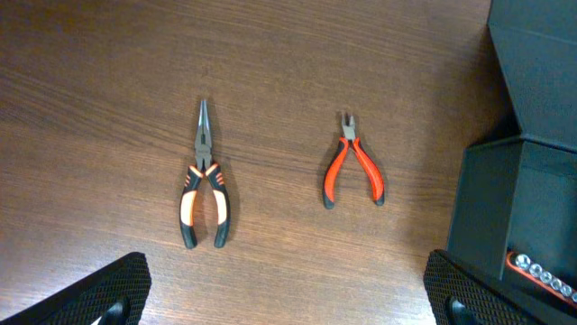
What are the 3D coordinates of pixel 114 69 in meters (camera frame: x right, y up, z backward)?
(-0.208, 0.111, -0.344)

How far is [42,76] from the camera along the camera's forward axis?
34.0cm

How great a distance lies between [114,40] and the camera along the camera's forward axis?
1.140 feet

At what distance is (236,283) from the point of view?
327 millimetres

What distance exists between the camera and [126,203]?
330mm

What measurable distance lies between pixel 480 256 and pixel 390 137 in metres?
0.154

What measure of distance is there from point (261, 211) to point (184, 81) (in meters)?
0.178

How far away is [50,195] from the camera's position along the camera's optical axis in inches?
12.88

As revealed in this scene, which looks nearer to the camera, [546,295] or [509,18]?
[546,295]

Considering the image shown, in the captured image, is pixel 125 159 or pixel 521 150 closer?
pixel 521 150

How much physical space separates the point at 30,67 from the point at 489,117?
0.555m

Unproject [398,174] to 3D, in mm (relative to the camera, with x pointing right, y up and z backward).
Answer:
(130, -14, -346)

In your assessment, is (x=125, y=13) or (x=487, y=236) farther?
(x=125, y=13)

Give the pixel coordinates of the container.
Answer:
(518, 199)

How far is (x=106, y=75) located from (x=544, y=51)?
52.5cm

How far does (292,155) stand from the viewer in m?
0.343

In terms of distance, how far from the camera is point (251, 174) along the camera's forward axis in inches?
13.33

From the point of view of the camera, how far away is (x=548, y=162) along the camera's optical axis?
0.316 meters
